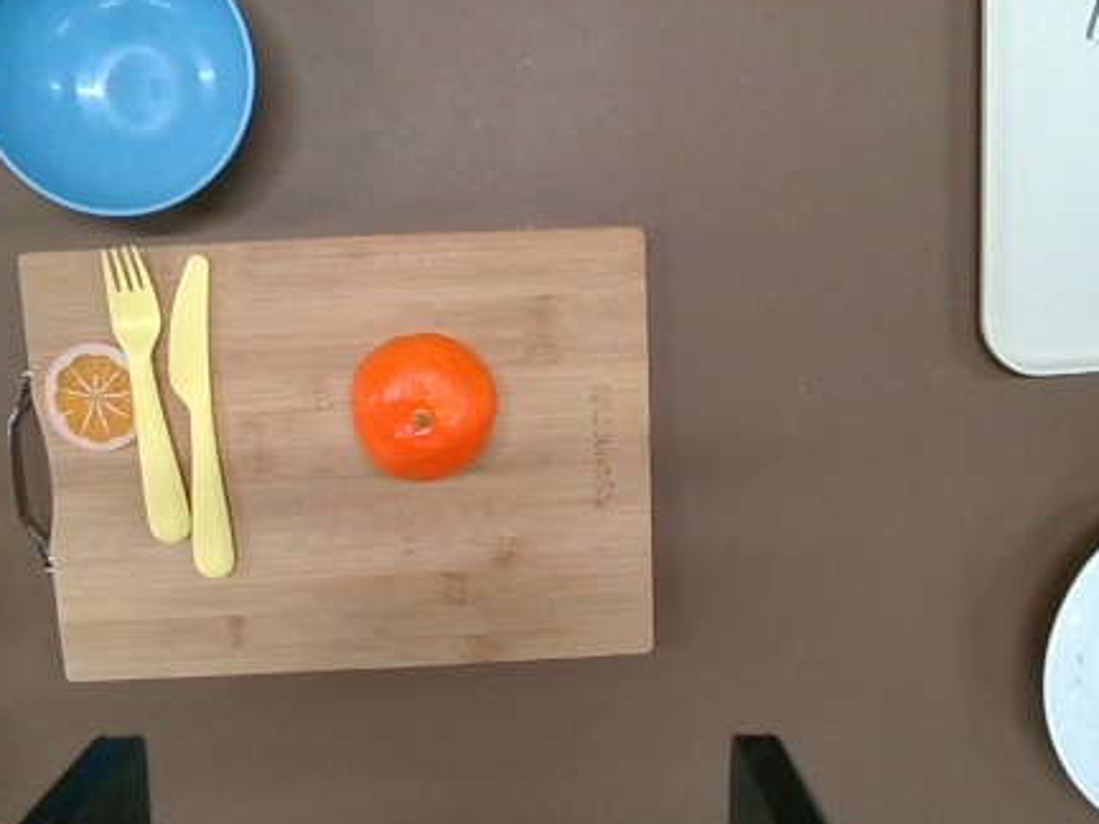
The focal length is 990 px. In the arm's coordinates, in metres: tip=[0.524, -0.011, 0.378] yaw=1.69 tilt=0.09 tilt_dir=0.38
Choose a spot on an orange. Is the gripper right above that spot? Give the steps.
Orange: at (426, 392)
Going straight down, the gripper lands at: (468, 399)
Gap right in the image ~ -0.020 m
Gap up in the image ~ 0.004 m
Image right, in the arm's axes = (cos(yaw), sin(yaw)) = (cos(1.69), sin(1.69)) = (-0.119, 0.993)
Image up, in the arm's axes = (-sin(yaw), cos(yaw)) = (-0.993, -0.119)
Move = gap right * image right + gap up * image up = -0.020 * (-0.119, 0.993) + 0.004 * (-0.993, -0.119) = (-0.002, -0.020) m
Goal = tip + move = (0.524, -0.011) + (-0.002, -0.020) = (0.522, -0.031) m
Length of the move = sqrt((-0.002)**2 + (-0.020)**2) = 0.02010 m
Lined up (within 0.02 m)? 0.02010 >= 0.02, so no
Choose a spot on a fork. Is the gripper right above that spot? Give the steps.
Fork: at (136, 316)
Going straight down, the gripper lands at: (468, 399)
Gap right in the image ~ -0.173 m
Gap up in the image ~ 0.040 m
Image right, in the arm's axes = (cos(yaw), sin(yaw)) = (cos(1.69), sin(1.69)) = (-0.119, 0.993)
Image up, in the arm's axes = (-sin(yaw), cos(yaw)) = (-0.993, -0.119)
Move = gap right * image right + gap up * image up = -0.173 * (-0.119, 0.993) + 0.040 * (-0.993, -0.119) = (-0.019, -0.177) m
Goal = tip + move = (0.524, -0.011) + (-0.019, -0.177) = (0.505, -0.188) m
Length of the move = sqrt((-0.019)**2 + (-0.177)**2) = 0.178 m
Lined up (within 0.02 m)? 0.178 >= 0.02, so no
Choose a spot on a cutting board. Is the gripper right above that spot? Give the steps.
Cutting board: at (515, 558)
Going straight down, the gripper lands at: (468, 399)
Gap right in the image ~ 0.022 m
Gap up in the image ~ -0.098 m
Image right, in the arm's axes = (cos(yaw), sin(yaw)) = (cos(1.69), sin(1.69)) = (-0.119, 0.993)
Image up, in the arm's axes = (-sin(yaw), cos(yaw)) = (-0.993, -0.119)
Move = gap right * image right + gap up * image up = 0.022 * (-0.119, 0.993) + (-0.098) * (-0.993, -0.119) = (0.095, 0.034) m
Goal = tip + move = (0.524, -0.011) + (0.095, 0.034) = (0.619, 0.023) m
Length of the move = sqrt(0.095**2 + 0.034**2) = 0.101 m
Lined up (within 0.02 m)? 0.101 >= 0.02, so no
